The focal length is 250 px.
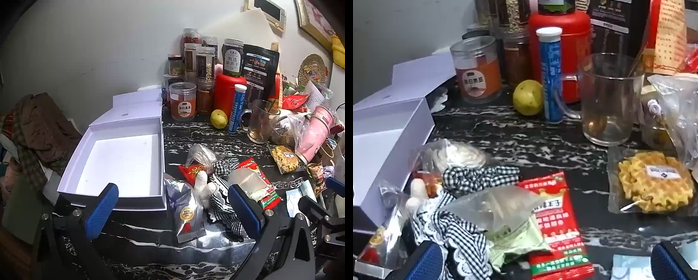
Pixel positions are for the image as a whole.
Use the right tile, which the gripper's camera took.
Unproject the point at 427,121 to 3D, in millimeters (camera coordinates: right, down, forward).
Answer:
(-167, -34, 409)

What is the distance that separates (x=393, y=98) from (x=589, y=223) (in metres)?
0.402

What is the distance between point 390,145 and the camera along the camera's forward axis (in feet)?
1.323

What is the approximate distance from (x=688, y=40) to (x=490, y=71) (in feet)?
1.316

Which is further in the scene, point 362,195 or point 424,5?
point 424,5

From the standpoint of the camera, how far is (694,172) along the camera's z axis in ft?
0.790

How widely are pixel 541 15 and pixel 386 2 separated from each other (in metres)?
0.534

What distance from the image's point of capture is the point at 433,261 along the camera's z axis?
0.095m

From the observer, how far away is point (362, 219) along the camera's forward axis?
248 millimetres

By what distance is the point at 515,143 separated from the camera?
367 millimetres

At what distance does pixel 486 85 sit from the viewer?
450 millimetres

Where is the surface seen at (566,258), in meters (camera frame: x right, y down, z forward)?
(0.037, 0.109, 0.213)

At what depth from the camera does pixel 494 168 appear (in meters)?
0.287

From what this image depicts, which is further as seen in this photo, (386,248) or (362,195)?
(362,195)

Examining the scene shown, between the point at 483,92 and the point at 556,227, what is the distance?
29.6cm

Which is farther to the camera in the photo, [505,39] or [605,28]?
[505,39]

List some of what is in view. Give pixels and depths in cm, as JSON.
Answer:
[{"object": "bagged waffle snack", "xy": [655, 183], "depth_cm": 24.3}]

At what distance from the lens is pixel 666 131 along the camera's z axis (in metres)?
0.281
